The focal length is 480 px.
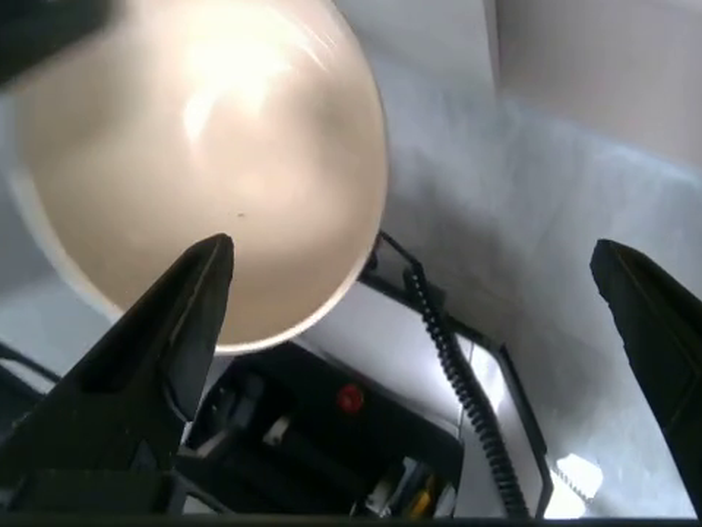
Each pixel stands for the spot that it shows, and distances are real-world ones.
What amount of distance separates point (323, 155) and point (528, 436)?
0.379 meters

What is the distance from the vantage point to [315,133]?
229mm

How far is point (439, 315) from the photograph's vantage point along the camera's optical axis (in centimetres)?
47.4

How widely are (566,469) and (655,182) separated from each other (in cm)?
42.6

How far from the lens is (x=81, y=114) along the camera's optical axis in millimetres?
195

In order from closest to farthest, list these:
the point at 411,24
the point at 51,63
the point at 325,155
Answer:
1. the point at 51,63
2. the point at 325,155
3. the point at 411,24

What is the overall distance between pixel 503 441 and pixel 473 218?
1.135 ft

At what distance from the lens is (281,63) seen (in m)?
0.215

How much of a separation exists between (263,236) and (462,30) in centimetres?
28.3

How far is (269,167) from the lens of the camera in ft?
0.791

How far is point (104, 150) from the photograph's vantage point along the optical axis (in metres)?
0.207

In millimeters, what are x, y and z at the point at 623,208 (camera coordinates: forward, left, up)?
(638, -379, 76)

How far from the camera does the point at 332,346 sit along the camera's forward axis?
52.7 cm

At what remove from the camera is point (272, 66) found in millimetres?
216

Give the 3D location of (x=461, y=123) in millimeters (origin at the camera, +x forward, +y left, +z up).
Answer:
(706, -166, 210)

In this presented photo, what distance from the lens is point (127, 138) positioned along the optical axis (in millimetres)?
213

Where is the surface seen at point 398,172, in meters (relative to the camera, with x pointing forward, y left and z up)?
(0.735, -0.074, 0.141)

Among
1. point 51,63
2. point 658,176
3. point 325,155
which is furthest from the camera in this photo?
point 658,176

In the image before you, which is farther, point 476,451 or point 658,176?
point 658,176

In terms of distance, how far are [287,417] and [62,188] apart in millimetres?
419

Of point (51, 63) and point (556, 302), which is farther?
point (556, 302)

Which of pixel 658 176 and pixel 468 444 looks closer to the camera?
pixel 468 444

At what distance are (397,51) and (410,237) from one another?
28.0 centimetres
